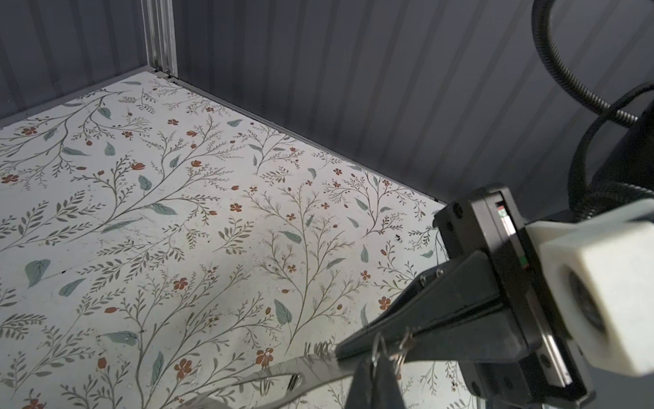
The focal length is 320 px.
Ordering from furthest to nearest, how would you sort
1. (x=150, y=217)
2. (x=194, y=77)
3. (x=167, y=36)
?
1. (x=194, y=77)
2. (x=167, y=36)
3. (x=150, y=217)

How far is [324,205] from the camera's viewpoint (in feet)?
1.752

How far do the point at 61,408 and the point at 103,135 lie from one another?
14.20 inches

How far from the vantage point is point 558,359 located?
13.4 centimetres

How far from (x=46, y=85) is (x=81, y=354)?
1.455 ft

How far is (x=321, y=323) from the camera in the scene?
0.396 meters

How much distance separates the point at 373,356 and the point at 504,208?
0.091 m

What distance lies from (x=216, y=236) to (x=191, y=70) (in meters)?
0.453

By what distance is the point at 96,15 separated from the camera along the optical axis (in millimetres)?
591

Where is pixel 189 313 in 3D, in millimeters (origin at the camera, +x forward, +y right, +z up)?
(376, -145, -110)

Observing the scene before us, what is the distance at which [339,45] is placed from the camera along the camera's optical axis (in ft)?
1.912

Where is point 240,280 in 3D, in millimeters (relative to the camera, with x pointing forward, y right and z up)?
(414, -101, -87)

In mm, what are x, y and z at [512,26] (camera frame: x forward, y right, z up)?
(459, 292, 262)

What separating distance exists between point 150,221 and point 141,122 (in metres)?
0.208

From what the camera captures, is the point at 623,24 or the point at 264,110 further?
the point at 264,110

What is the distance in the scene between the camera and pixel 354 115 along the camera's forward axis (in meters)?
0.651

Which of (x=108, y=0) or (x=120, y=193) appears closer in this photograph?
(x=120, y=193)

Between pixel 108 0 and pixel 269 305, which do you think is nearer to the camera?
pixel 269 305

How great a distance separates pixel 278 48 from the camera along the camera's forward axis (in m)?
0.633

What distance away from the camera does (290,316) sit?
39.6 cm

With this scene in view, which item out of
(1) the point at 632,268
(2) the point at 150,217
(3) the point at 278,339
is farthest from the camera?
(2) the point at 150,217

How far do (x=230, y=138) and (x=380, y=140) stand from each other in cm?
29.0

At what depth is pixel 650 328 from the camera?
66 mm
